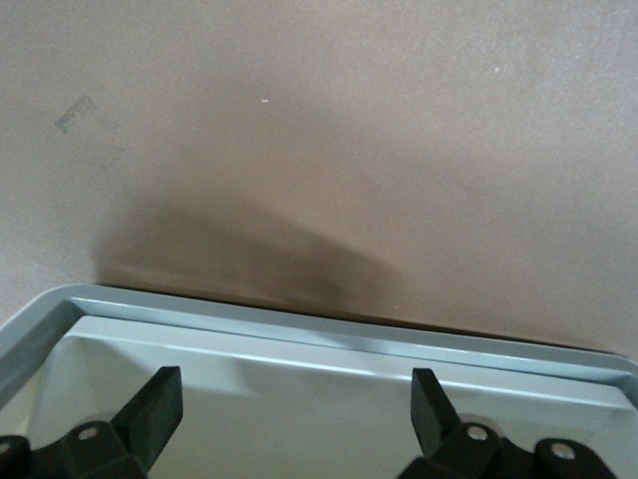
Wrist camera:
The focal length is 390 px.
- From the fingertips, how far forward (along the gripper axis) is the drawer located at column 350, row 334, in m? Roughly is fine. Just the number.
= 0.01
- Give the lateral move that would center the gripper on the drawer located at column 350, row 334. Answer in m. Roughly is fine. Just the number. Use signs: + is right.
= 0.02
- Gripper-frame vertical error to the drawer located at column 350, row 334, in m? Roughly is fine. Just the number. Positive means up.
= 0.02
